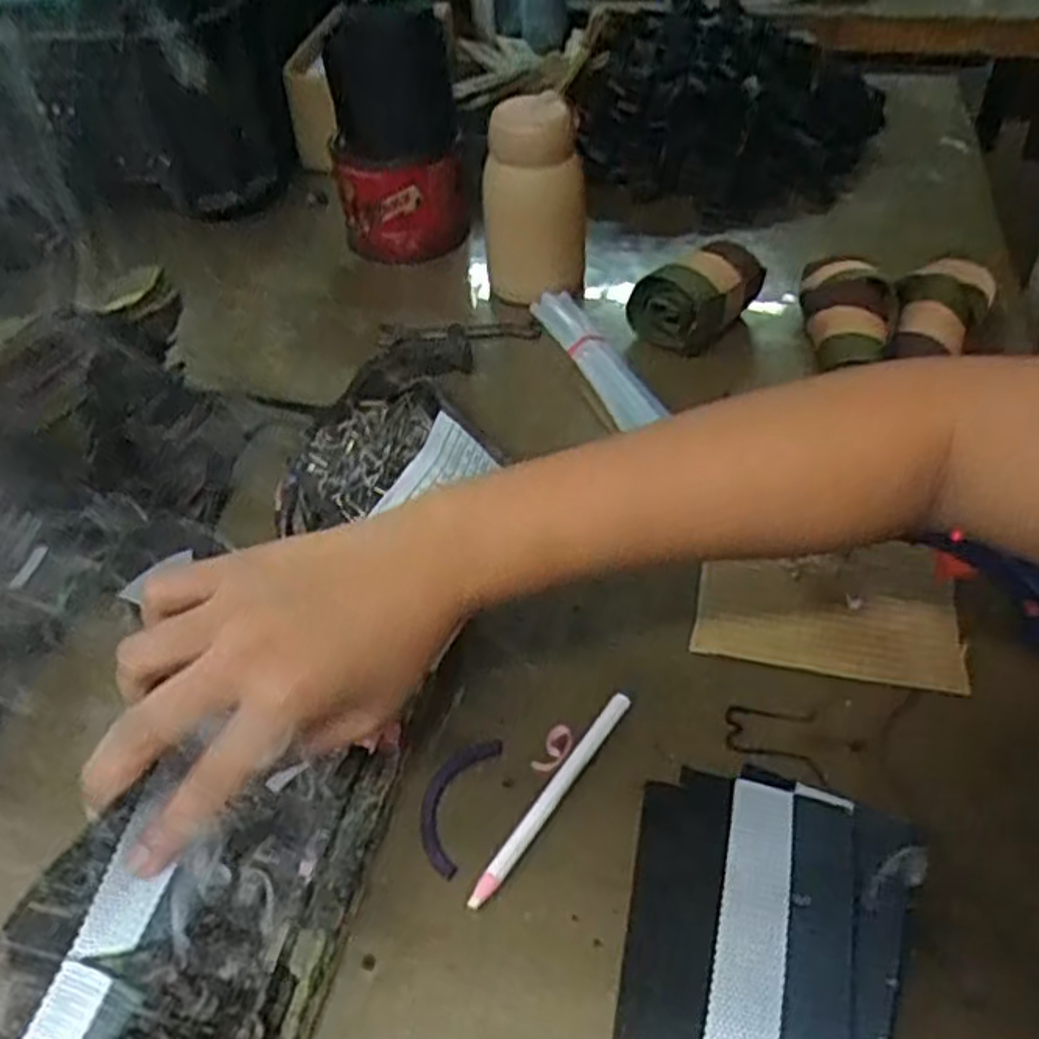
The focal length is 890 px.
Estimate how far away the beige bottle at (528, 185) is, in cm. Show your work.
Edges: (530, 94), (528, 306)
Physical span across the view ≈ 15.5 cm
Span in the image = √((530 − 528)² + (306 − 94)²) = 212 px
Depth = focal length × physical span / span in the image = 890 × 15.5 / 212 = 65.1 cm
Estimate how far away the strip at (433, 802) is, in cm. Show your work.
Edges: (495, 739), (443, 878)
Physical span across the view ≈ 6.9 cm
Span in the image = √((495 − 443)² + (878 − 739)²) = 148 px
Depth = focal length × physical span / span in the image = 890 × 6.9 / 148 = 41.5 cm
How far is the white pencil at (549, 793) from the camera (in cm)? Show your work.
Edges: (624, 695), (470, 908)
Physical span across the view ≈ 12.1 cm
Span in the image = √((624 − 470)² + (908 − 695)²) = 263 px
Depth = focal length × physical span / span in the image = 890 × 12.1 / 263 = 40.9 cm
